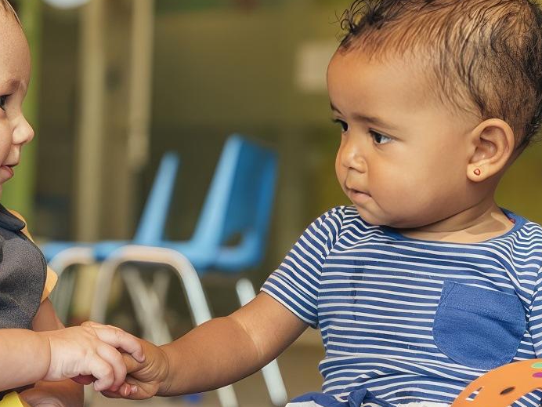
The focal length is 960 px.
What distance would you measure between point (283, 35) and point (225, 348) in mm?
4783

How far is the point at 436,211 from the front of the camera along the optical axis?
0.86 m

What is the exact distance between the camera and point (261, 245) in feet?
9.88

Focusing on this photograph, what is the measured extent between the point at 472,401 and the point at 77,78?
4678 millimetres

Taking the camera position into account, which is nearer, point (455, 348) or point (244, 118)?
point (455, 348)

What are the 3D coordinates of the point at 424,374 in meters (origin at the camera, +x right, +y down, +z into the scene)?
(0.13, 0.15, 0.83)

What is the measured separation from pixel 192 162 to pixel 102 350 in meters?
4.85

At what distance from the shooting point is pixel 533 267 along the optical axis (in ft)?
2.72

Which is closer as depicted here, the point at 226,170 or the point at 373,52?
the point at 373,52

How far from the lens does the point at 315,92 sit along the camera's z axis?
17.9ft

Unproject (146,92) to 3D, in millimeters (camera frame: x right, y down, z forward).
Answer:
(-718, -639, 5459)

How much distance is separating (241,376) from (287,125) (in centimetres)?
465

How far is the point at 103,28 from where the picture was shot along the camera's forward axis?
5.20 m

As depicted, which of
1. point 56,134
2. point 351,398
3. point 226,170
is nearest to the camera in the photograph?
point 351,398

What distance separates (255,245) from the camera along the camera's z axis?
9.81ft

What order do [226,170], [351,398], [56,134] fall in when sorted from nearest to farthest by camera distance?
[351,398]
[226,170]
[56,134]

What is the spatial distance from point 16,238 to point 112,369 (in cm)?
17

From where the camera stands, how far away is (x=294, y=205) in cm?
553

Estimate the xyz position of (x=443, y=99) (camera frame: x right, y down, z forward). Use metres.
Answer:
(0.15, -0.09, 0.84)

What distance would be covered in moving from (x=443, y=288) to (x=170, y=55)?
4.92 m

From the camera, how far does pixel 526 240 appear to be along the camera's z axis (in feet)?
2.82

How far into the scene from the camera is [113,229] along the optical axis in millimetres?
5443
